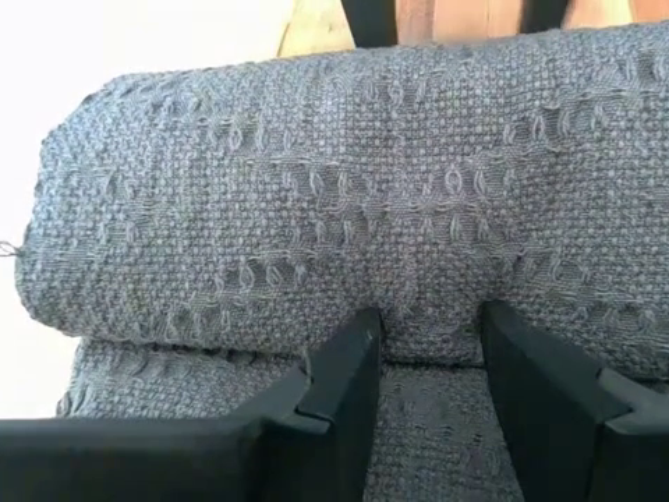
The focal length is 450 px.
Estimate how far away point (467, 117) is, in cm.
10.7
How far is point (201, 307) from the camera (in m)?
0.113
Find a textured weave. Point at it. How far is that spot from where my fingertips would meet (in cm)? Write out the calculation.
Where the fingertips would meet: at (438, 334), depth ≈ 11.0 cm
Textured weave: at (583, 175), depth ≈ 10.2 cm
Forward = object depth − fingertip depth = 10.2 − 11.0 = -0.8 cm
Right of the fingertips ≈ 3.2 cm
Down from the fingertips ≈ -3.7 cm
Total distance = √(forward² + right² + down²) = √((-0.8)² + 3.2² + (-3.7)²) = 5.0 cm
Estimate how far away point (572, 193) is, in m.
0.102
